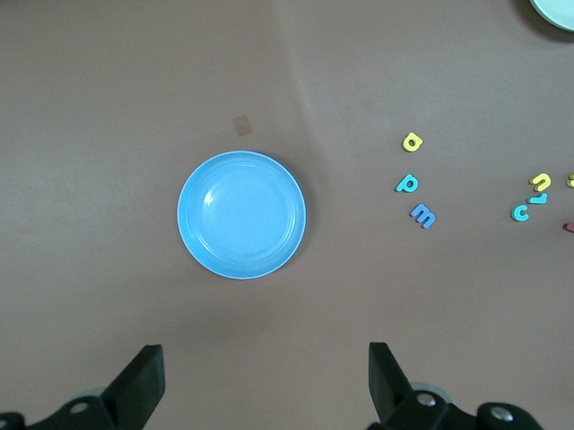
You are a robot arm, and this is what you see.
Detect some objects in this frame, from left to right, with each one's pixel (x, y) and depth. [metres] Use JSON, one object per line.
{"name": "blue plate", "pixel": [241, 214], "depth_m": 0.550}
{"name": "blue letter", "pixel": [409, 184], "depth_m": 0.544}
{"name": "yellow letter", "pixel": [413, 141], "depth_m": 0.537}
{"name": "blue letter", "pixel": [421, 212], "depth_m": 0.548}
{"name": "blue letter", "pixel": [517, 215], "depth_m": 0.541}
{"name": "blue letter", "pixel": [542, 199], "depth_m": 0.536}
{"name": "yellow letter", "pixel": [543, 181], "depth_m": 0.536}

